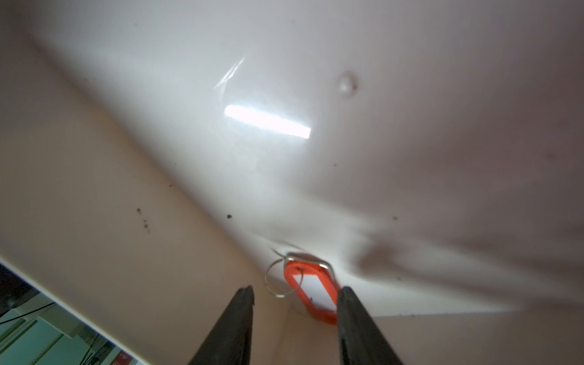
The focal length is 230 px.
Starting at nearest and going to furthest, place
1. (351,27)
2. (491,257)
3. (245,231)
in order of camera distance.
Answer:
1. (351,27)
2. (491,257)
3. (245,231)

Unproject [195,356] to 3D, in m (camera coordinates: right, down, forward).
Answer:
(-0.026, 0.044, 0.065)

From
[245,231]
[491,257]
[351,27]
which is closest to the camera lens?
[351,27]

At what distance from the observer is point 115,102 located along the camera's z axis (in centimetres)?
8.3

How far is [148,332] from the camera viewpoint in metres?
0.092

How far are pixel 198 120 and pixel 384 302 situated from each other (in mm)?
106

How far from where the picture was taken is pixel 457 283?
8.6cm

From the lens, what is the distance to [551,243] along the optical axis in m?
0.065

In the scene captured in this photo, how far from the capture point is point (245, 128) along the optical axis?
7.2cm

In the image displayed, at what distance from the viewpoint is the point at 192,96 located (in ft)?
0.228

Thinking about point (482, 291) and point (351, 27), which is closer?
point (351, 27)

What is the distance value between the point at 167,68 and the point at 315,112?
0.149 ft

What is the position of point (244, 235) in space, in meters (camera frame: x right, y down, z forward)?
(-0.023, 0.024, 0.115)

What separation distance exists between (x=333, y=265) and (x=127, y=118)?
0.102 metres

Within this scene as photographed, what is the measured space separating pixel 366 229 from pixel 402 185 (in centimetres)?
2.3

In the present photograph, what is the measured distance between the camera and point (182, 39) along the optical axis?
5.9 centimetres

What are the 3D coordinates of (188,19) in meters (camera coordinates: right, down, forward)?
(-0.026, -0.038, 0.055)

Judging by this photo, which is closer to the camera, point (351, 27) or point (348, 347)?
point (351, 27)

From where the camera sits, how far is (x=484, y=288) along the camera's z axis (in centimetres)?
8.3

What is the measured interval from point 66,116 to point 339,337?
0.422ft

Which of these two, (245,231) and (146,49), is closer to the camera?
(146,49)

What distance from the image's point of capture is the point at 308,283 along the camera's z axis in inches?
4.76

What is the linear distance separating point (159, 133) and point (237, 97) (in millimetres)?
42
